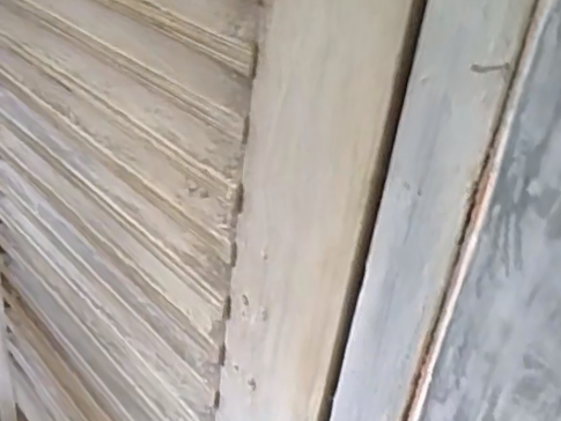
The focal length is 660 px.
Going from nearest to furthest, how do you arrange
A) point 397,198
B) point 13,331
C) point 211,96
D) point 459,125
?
point 459,125, point 397,198, point 211,96, point 13,331

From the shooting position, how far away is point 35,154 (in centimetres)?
66.7

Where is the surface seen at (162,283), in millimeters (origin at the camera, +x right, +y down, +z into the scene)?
(-96, 60, 534)

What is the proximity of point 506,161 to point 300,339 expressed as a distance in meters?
0.188

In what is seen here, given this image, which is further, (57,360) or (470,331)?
(57,360)

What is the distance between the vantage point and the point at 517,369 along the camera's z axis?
1.034 feet

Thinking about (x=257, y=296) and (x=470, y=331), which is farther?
(x=257, y=296)

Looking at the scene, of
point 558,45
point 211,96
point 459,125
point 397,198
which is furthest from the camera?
point 211,96

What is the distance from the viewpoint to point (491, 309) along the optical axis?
0.317m

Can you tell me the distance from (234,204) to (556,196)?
20.8 cm

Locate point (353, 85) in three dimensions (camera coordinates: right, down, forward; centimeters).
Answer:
(3.5, -6.2, 33.0)

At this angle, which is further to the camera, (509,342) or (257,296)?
(257,296)

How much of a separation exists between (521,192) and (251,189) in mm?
172

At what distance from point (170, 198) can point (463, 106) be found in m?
0.253

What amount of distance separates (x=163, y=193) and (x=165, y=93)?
0.077m

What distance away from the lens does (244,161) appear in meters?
0.419

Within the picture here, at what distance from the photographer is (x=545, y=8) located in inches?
10.34

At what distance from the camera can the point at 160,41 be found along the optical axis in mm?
453

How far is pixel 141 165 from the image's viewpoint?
517mm

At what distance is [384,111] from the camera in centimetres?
33.4

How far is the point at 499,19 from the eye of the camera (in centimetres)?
27.3

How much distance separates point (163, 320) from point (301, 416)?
0.164 metres

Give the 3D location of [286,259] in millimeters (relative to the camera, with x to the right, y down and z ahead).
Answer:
(3, 30, 409)
